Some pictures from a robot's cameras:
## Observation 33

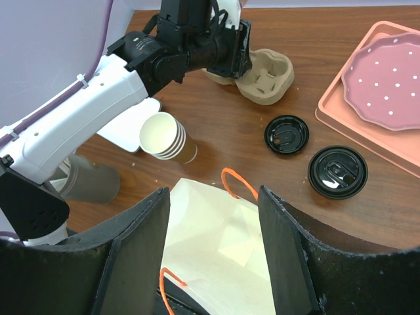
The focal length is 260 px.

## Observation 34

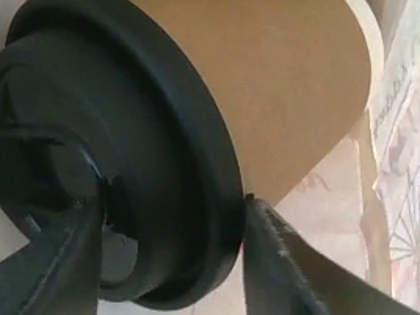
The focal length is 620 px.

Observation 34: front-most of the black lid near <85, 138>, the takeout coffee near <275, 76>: the black lid
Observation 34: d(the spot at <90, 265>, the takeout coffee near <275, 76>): 0.076 meters
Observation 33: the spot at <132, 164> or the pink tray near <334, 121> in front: the pink tray near <334, 121>
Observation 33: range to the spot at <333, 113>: 0.513 meters
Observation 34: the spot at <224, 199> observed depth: 0.142 meters
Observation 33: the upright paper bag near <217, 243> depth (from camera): 0.543 meters
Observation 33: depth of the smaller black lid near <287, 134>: 0.547 meters
